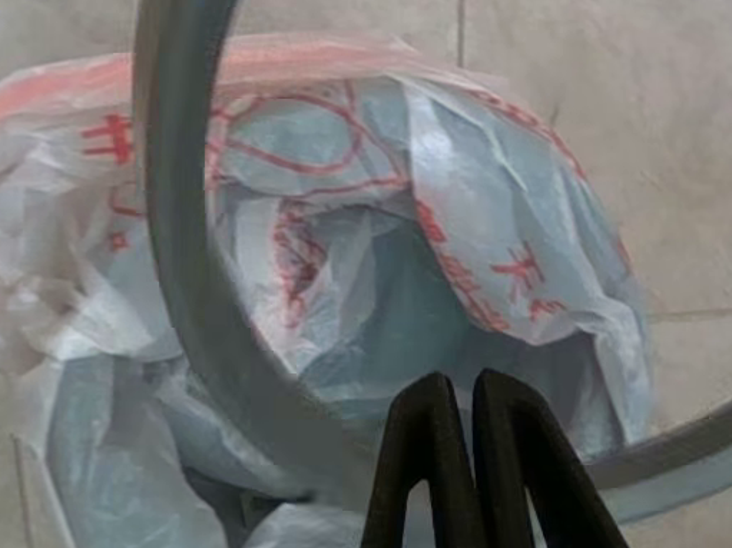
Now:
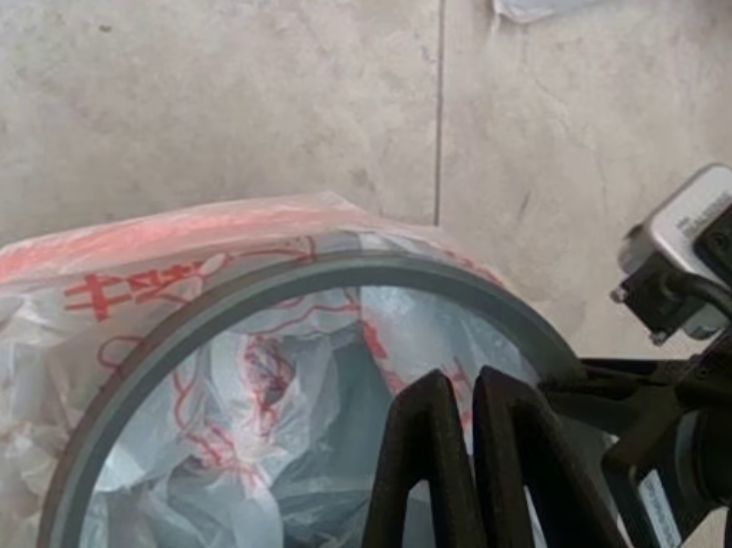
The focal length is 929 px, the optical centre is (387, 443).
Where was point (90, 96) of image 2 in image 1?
[82, 2]
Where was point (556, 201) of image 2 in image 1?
[588, 111]
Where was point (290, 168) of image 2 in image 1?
hidden
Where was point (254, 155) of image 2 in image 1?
hidden
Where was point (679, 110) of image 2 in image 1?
[724, 8]
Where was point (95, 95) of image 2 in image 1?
[86, 0]
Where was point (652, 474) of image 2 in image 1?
moved
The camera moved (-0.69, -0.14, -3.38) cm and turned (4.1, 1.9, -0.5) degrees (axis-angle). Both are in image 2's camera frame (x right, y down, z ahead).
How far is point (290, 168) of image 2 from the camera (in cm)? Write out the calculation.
Same point in image 1: hidden, so can't triangulate
Depth ~ 63.7 cm
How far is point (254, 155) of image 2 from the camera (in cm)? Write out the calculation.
Same point in image 1: hidden, so can't triangulate
Depth ~ 62.7 cm
